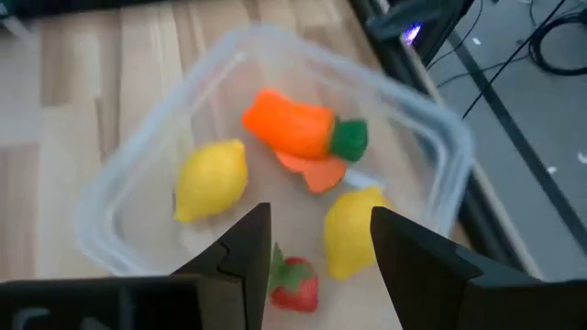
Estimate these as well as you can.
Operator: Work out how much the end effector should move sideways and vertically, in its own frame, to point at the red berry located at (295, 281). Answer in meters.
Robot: 0.008 m to the left, 0.067 m down
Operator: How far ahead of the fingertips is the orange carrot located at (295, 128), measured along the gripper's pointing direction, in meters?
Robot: around 0.107 m
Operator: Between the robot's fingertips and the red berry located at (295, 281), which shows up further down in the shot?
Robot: the red berry located at (295, 281)
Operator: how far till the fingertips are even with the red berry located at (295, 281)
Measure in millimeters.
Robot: around 42 mm
